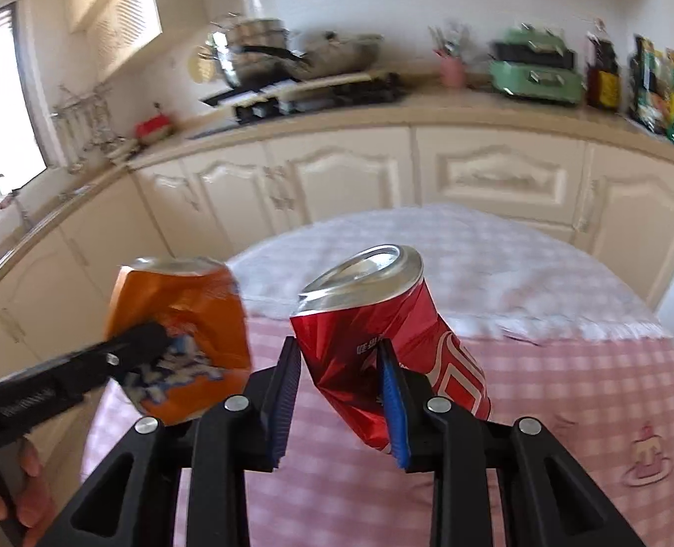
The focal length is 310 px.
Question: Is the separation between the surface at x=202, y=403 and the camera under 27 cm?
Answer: Yes

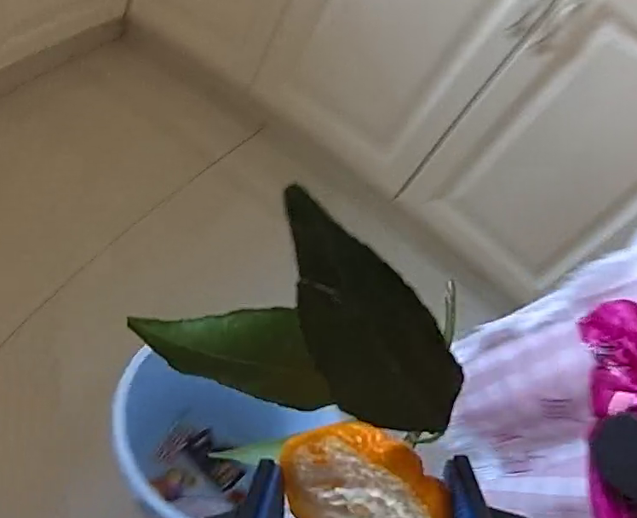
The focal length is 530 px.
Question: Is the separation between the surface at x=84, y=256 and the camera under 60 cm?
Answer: No

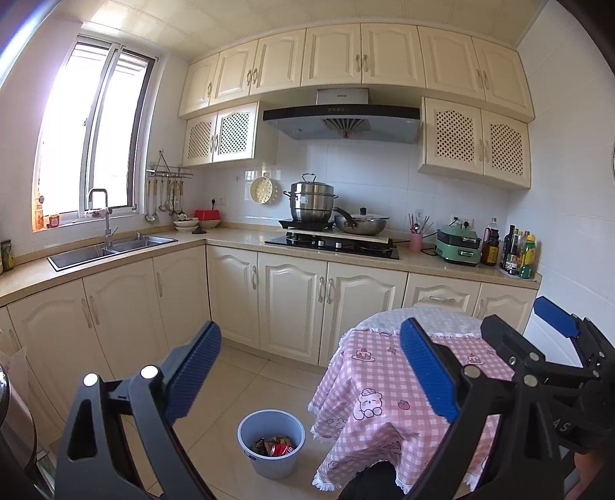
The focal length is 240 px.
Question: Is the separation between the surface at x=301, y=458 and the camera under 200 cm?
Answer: Yes

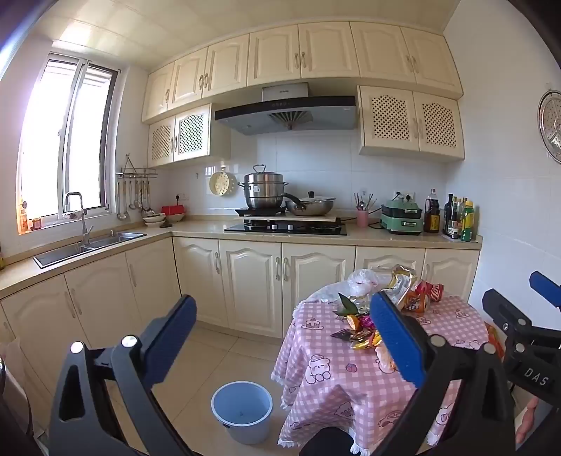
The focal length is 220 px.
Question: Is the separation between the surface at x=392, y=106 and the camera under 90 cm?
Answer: No

